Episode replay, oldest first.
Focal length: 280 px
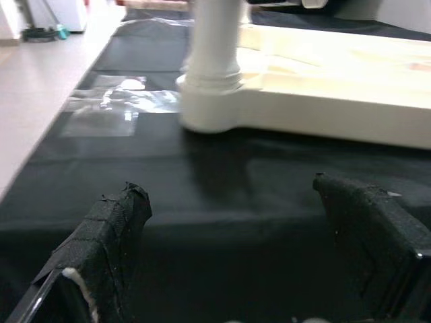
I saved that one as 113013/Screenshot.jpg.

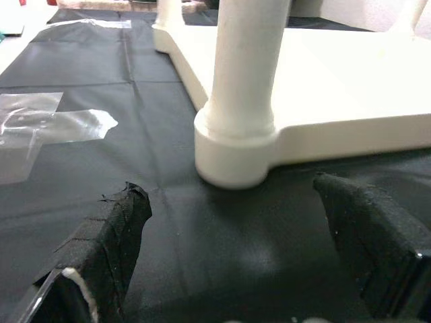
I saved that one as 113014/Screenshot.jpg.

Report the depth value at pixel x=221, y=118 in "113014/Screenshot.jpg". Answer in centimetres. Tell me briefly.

Close to 16.3 centimeters.

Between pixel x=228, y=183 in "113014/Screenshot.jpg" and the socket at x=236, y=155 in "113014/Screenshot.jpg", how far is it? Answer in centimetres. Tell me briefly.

I get 2.6 centimeters.

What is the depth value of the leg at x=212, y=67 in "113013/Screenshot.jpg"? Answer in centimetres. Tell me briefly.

About 22.6 centimeters from the camera.

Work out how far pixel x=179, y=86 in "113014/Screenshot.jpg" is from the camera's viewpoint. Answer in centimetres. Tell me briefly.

The depth is 34.6 centimeters.

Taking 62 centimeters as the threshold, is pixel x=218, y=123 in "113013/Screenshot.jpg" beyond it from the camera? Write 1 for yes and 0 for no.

0

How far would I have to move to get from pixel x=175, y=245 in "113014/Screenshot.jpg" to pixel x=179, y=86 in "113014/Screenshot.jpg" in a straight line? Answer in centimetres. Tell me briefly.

24.2 centimeters

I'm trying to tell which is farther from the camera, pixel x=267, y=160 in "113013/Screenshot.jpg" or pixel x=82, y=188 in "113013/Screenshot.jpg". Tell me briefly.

It's pixel x=267, y=160 in "113013/Screenshot.jpg".

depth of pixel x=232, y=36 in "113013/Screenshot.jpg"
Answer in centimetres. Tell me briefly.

That's 21.6 centimeters.

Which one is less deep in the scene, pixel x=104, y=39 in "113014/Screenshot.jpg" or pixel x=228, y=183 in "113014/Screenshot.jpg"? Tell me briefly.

Pixel x=228, y=183 in "113014/Screenshot.jpg" is closest.

